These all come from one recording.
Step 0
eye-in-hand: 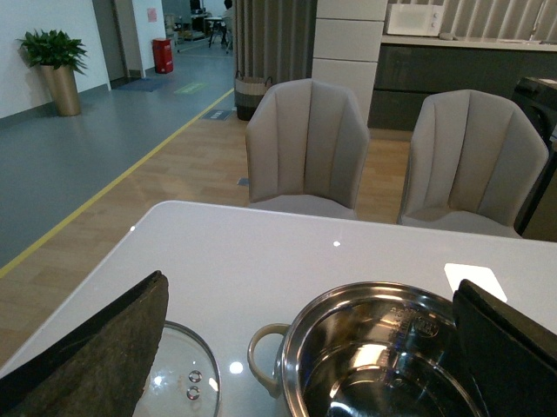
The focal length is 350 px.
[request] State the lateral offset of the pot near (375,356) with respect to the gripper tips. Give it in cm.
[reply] right: 11.1
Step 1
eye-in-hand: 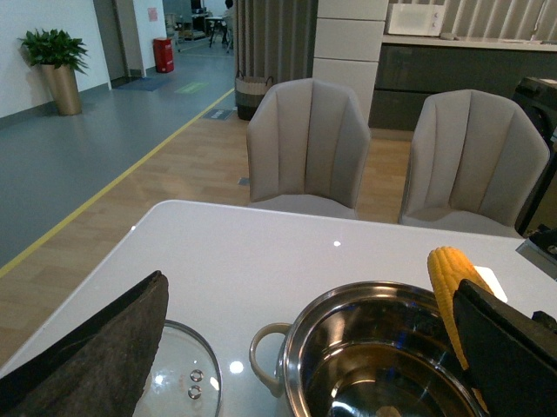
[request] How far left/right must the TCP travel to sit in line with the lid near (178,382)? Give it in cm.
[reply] left: 13.9
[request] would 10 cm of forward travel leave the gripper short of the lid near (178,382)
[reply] yes
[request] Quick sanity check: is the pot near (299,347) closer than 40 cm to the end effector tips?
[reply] yes
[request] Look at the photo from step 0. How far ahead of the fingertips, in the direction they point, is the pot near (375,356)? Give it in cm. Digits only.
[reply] 20.2
